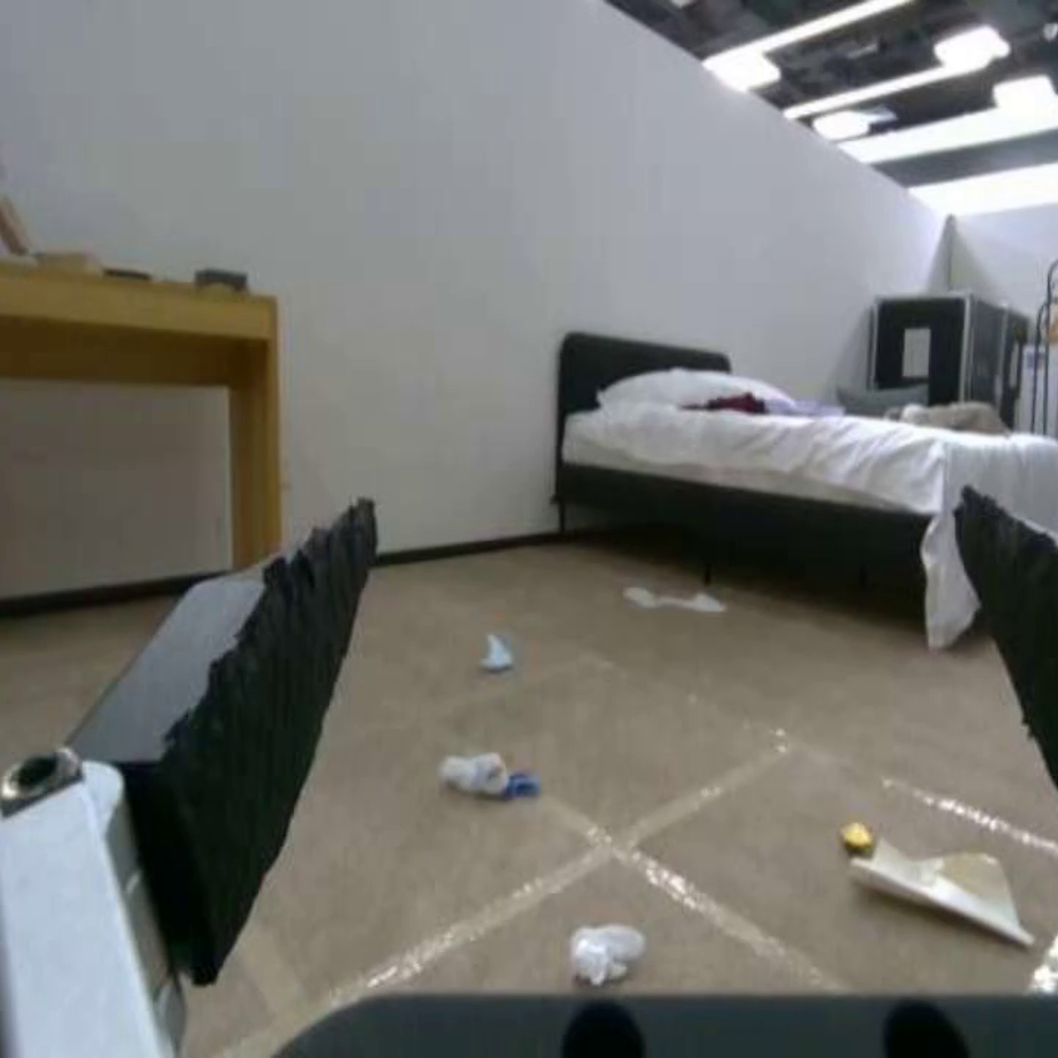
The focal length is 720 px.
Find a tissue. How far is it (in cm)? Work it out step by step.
Pixel: (606, 951)
Edge pixels: (568, 959), (644, 950)
Size in the image = √((644 - 568)² + (959 - 950)²) = 77 px
Physical size ≈ 10.6 cm
Distance = focal length · physical size / size in the image = 720 · 10.6 / 77 = 99.1 cm
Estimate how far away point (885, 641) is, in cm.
242.8
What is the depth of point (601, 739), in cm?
162.1
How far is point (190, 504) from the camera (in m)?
2.55
